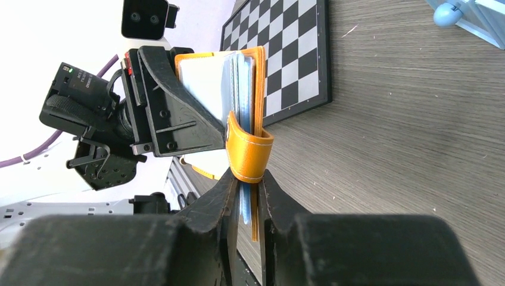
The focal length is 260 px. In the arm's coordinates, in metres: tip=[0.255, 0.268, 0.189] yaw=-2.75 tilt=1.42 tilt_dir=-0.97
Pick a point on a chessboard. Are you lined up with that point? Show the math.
Chessboard: pixel (283, 25)
Where the gripper would land if lowered straight down: (399, 207)
Offset right in the picture ≈ -0.101 m
Offset up in the picture ≈ 0.309 m
Picture right, in the arm's axes = (cos(yaw), sin(yaw)) = (cos(-2.75), sin(-2.75)) = (-0.924, -0.382)
Picture up, in the arm's axes = (-sin(yaw), cos(yaw)) = (0.382, -0.924)
Move = offset right × picture right + offset up × picture up = -0.101 × (-0.924, -0.382) + 0.309 × (0.382, -0.924) = (0.211, -0.247) m
Goal = tip + move = (0.255, 0.268) + (0.211, -0.247) = (0.466, 0.021) m
Distance to move = √(0.211² + (-0.247)²) = 0.325 m
Lined up (within 0.02 m)? 0.325 ≥ 0.02, so no
